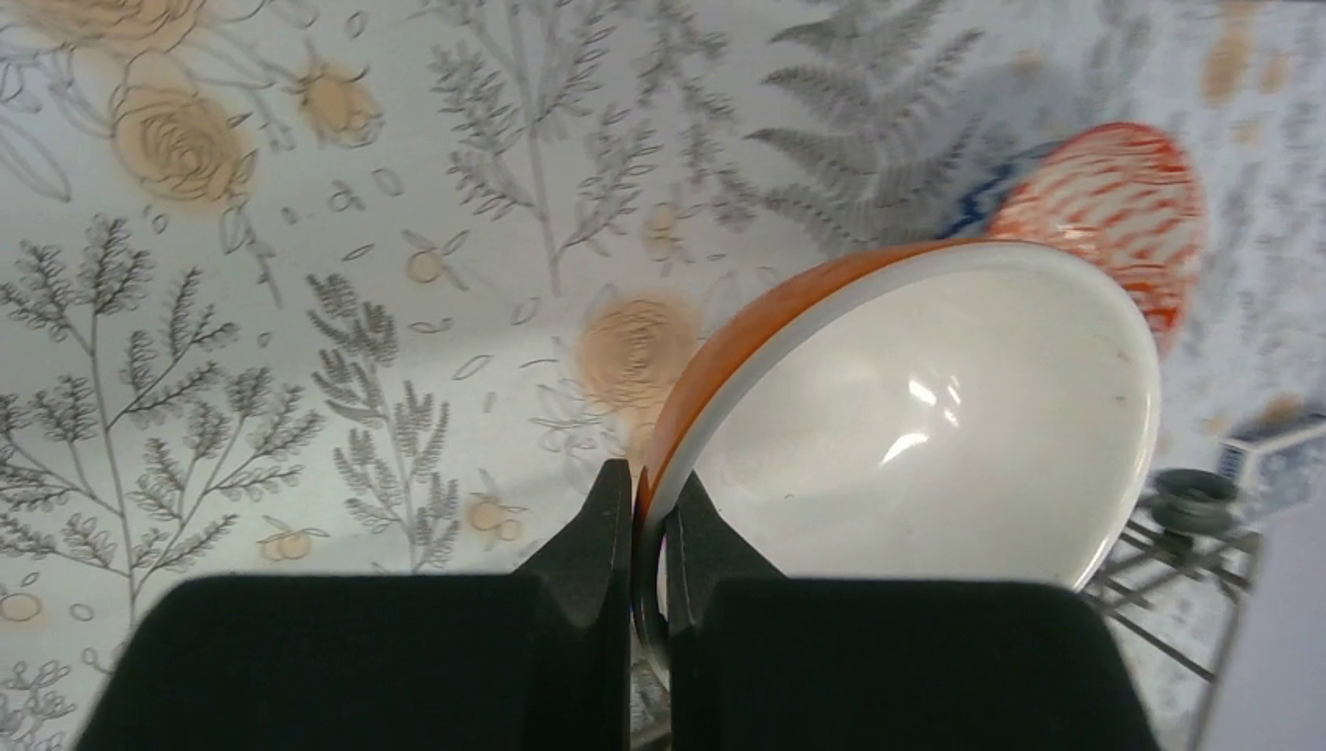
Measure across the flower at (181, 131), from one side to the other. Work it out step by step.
Real span ≈ 2.7 cm
Edges: (136, 178), (213, 100)
Span in pixels = √((213 − 136)² + (178 − 100)²) = 110 px
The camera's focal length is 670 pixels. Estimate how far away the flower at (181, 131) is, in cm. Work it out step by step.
Distance = focal length × real span ÷ span in pixels = 670 × 2.7 ÷ 110 = 16.4 cm
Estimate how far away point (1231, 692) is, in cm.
53.1
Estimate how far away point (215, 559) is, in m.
0.205
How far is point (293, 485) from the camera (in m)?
0.206
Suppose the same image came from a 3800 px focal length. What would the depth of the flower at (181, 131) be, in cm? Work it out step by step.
Distance = focal length × real span ÷ span in pixels = 3800 × 2.7 ÷ 110 = 93.3 cm
